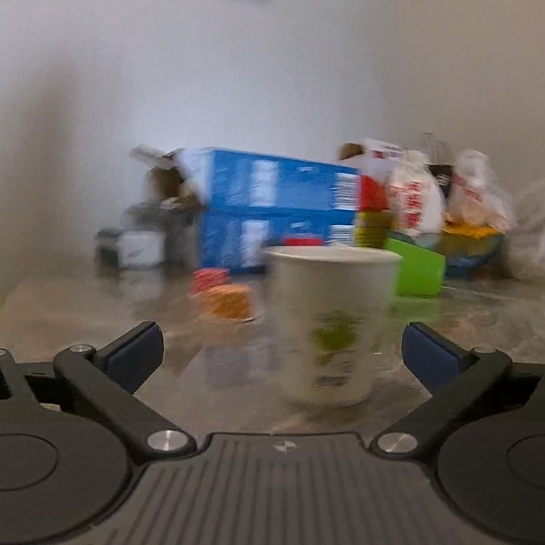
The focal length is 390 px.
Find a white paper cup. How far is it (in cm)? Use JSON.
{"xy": [329, 294], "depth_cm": 18.3}
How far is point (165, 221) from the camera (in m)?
0.757
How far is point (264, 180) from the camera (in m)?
0.674
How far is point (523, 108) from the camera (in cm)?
93.0
